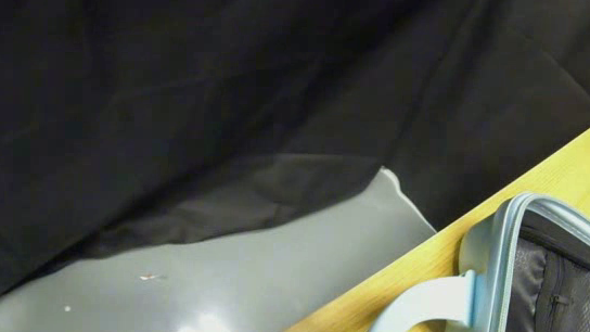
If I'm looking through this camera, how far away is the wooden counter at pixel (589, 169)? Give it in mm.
328
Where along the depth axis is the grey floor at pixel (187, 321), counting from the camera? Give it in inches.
30
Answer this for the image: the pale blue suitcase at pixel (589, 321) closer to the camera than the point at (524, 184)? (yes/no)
yes
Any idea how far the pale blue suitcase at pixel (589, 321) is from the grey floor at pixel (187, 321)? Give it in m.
0.85
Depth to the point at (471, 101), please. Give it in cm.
67
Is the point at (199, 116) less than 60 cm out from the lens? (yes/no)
yes
